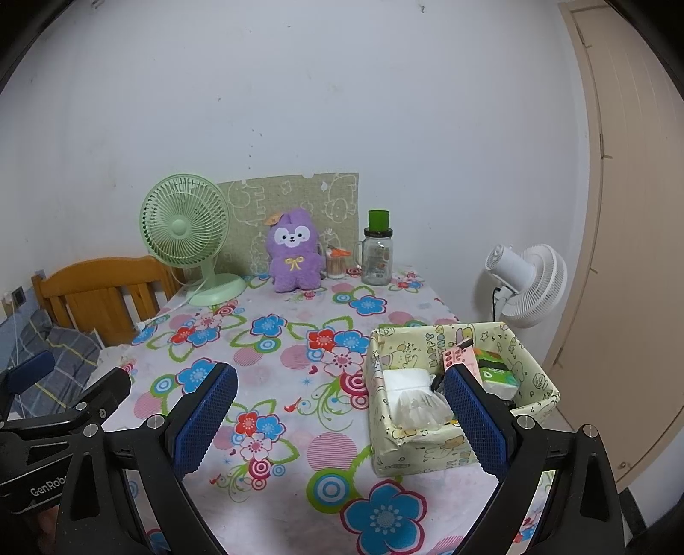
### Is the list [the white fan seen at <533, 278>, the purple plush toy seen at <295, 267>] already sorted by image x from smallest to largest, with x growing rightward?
No.

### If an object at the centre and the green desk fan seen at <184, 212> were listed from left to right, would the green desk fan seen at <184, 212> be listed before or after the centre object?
Before.

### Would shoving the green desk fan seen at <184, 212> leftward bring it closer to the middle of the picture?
No.

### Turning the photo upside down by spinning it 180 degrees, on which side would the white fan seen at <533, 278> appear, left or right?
Left.

